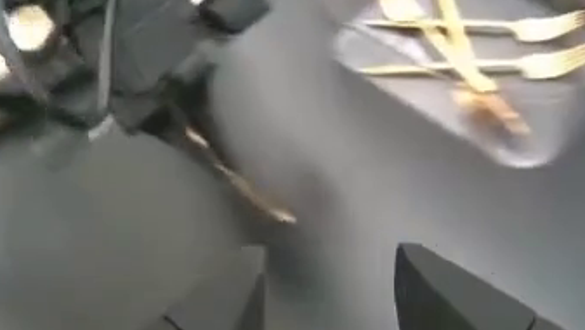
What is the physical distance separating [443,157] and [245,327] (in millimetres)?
408

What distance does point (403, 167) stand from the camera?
1.546 feet

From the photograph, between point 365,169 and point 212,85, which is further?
point 212,85

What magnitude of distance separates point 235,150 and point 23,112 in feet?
0.910

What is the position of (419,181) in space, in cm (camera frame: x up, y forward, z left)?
(-1.3, 46.1, -10.2)

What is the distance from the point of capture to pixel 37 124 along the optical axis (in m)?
0.619

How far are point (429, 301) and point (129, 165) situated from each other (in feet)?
1.635

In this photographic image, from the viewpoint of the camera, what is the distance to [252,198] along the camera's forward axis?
493 mm

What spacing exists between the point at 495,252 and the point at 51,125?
1.535 feet

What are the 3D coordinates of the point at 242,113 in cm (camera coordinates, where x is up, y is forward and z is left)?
(4.9, 54.8, 4.9)

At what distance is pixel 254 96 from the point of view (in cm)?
55.6

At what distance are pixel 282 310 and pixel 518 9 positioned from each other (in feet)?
1.126

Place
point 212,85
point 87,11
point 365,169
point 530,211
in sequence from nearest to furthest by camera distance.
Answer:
1. point 87,11
2. point 530,211
3. point 365,169
4. point 212,85

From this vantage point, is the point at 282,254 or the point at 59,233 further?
the point at 59,233

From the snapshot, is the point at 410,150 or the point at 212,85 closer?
the point at 410,150

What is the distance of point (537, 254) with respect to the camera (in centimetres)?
40.8

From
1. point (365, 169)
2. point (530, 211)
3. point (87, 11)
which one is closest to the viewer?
point (87, 11)

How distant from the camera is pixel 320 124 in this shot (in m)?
0.517

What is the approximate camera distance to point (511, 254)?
412 millimetres

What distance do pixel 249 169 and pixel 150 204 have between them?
9.8 centimetres

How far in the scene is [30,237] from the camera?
1.763 ft

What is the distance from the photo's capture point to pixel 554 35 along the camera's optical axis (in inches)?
19.32

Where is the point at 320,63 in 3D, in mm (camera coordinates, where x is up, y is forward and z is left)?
(99, 555, -27)
